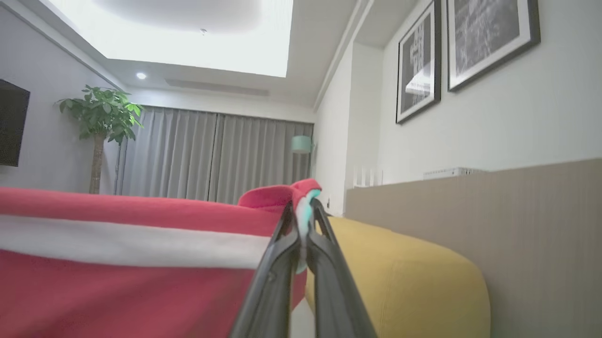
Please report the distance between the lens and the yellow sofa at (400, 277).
535mm or so.
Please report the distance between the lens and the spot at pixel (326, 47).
2373mm or so.
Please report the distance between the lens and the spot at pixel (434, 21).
1247mm or so.
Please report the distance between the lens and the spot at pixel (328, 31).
2151mm or so.
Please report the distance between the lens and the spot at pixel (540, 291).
463mm or so.
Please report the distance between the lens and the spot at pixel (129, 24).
2181mm or so.
